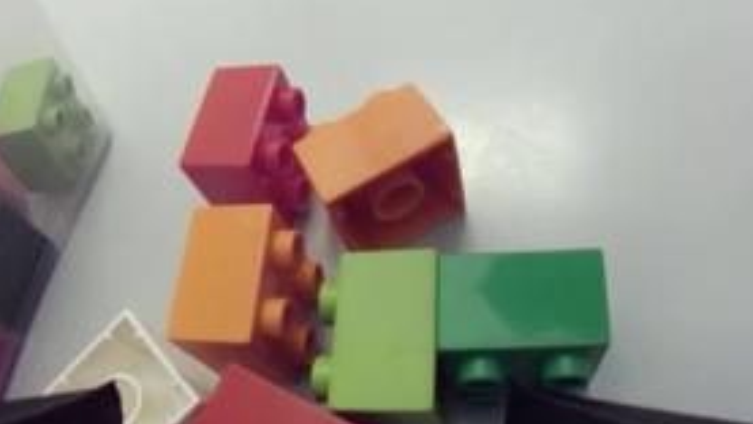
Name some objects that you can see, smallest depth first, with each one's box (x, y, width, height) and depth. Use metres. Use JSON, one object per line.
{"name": "dark green toy brick", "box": [435, 250, 174, 152], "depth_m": 0.104}
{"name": "orange toy brick", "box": [166, 204, 157, 177], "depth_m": 0.123}
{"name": "orange toy brick", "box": [294, 84, 171, 166], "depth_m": 0.128}
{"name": "red toy brick", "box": [179, 65, 131, 155], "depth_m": 0.141}

